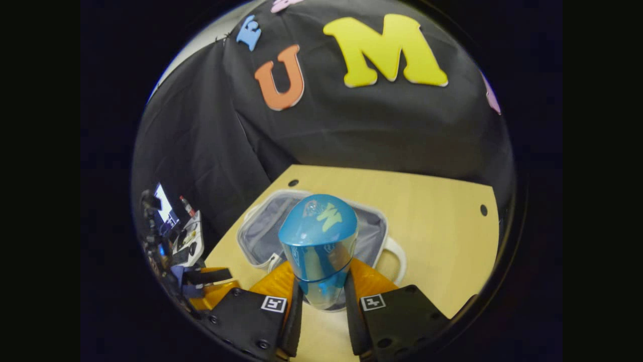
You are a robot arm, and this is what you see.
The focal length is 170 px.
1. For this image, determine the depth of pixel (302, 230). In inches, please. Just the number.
3.0
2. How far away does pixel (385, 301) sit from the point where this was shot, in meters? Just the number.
0.065
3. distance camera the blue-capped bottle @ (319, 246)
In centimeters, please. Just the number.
7.2
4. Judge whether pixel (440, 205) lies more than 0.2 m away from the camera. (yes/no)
yes
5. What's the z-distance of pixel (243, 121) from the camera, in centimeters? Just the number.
62.7
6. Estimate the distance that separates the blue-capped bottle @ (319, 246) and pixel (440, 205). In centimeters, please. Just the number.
47.3
